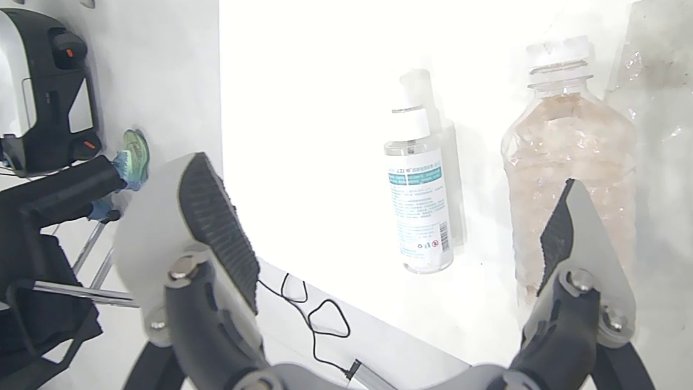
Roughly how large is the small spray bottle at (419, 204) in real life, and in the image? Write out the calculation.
True span: about 13.1 cm
Edge pixels: (404, 84), (428, 273)
Span in pixels = sqrt((428 - 404)^2 + (273 - 84)^2) = 191 px
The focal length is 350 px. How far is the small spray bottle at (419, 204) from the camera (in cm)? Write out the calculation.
Distance = focal length * true span / span in pixels = 350 * 13.1 / 191 = 24.0 cm
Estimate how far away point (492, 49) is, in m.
0.218
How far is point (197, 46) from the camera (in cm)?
116.1
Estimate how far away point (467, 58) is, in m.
0.226
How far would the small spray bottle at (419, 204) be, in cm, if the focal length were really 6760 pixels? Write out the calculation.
Distance = focal length * true span / span in pixels = 6760 * 13.1 / 191 = 463.6 cm
